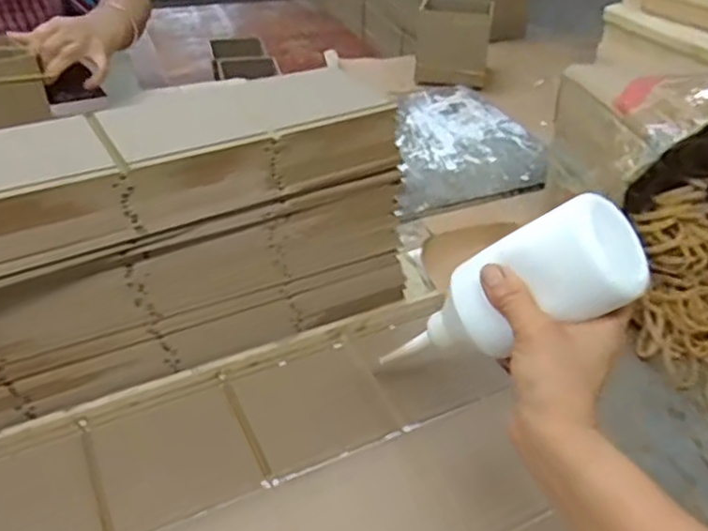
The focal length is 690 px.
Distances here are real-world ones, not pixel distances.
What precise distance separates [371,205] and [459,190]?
0.870ft

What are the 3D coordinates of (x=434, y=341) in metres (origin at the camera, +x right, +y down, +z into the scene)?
(0.059, 0.055, 0.499)

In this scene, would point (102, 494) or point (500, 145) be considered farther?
point (500, 145)

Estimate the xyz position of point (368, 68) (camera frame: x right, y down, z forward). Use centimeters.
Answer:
(2.3, -31.0, 108.1)

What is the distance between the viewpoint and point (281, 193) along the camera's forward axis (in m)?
0.531

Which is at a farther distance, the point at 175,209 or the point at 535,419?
the point at 175,209

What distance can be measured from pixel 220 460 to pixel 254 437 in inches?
1.20

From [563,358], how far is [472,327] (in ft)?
0.235

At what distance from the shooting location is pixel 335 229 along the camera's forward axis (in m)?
0.577

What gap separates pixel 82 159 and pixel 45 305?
10.6 cm

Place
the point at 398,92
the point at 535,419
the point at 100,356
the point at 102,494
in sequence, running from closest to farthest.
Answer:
1. the point at 535,419
2. the point at 102,494
3. the point at 100,356
4. the point at 398,92

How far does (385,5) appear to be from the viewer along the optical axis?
1.612m

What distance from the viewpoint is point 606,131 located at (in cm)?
60.6

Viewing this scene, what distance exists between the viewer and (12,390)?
51.4cm

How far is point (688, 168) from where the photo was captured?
626 millimetres

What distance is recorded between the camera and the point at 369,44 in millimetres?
1752

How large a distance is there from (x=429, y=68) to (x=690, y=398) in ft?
2.279

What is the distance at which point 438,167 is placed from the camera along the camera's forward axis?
0.872 m

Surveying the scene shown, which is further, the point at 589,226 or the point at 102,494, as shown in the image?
the point at 102,494

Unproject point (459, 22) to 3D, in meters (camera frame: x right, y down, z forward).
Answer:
(0.163, -0.373, 1.047)

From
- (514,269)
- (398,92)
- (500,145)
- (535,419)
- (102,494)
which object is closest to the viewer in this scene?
(535,419)

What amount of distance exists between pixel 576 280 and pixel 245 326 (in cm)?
29.5

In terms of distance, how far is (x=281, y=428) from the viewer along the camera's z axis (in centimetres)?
53.4
